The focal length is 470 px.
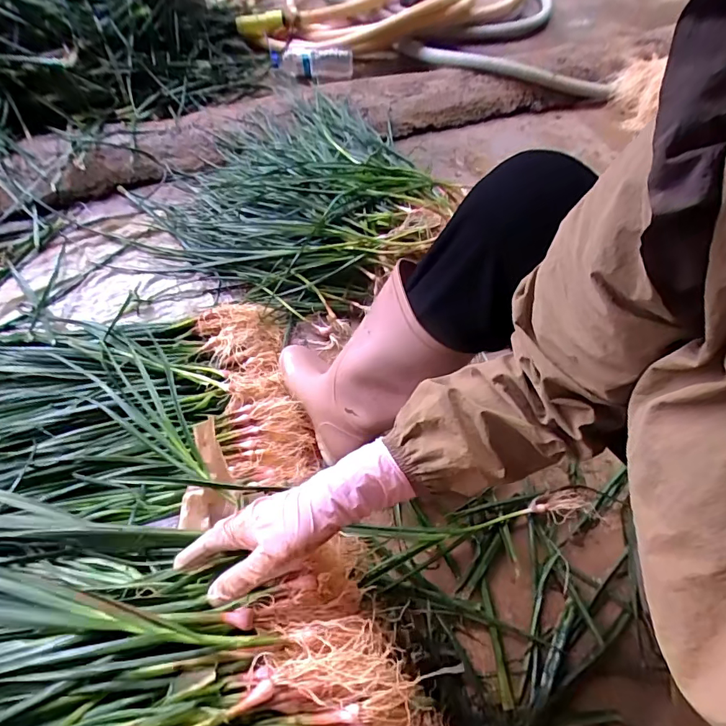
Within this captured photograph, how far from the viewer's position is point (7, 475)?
0.659 m

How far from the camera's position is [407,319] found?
0.518 m

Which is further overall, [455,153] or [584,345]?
[455,153]

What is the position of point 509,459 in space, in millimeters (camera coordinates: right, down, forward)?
(124, 82, 400)

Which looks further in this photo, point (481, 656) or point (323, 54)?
point (323, 54)

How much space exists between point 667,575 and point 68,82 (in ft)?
4.366

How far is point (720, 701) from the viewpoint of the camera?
22.4 cm

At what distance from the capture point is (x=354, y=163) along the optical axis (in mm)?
931

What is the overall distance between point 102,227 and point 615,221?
99.6 cm

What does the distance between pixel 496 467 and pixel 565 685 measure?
41.6 centimetres

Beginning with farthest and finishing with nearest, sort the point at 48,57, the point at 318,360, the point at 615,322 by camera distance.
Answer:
the point at 48,57 > the point at 318,360 > the point at 615,322

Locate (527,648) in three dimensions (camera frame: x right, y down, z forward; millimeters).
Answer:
(220, 383, 630)

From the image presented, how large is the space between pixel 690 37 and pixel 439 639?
2.180 ft

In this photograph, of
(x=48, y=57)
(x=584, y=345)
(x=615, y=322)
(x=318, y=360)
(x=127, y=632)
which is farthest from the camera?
(x=48, y=57)

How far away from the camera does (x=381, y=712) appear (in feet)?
1.231

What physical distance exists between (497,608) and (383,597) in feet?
0.546

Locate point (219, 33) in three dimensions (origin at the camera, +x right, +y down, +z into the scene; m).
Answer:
(-0.359, -0.828, 1.181)

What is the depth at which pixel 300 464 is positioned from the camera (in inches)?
28.67

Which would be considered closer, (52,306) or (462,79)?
(52,306)

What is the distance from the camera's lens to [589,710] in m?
0.601

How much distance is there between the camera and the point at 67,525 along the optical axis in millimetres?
528

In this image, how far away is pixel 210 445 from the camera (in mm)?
620

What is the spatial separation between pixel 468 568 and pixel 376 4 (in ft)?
4.521
